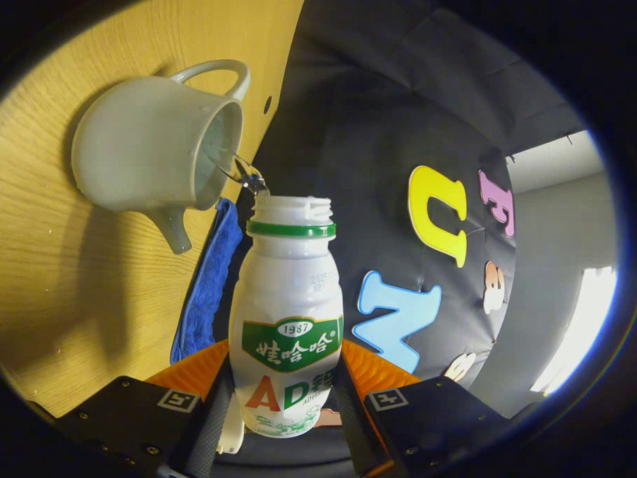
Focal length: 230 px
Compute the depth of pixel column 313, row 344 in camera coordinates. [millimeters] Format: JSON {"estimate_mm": 82}
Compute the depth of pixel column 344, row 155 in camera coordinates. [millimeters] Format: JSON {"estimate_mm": 604}
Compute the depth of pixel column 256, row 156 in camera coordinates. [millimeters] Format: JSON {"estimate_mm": 546}
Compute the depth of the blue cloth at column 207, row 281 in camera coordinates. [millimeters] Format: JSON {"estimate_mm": 336}
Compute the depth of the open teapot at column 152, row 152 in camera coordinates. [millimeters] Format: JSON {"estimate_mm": 61}
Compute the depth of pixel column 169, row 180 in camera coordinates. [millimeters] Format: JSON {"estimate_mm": 68}
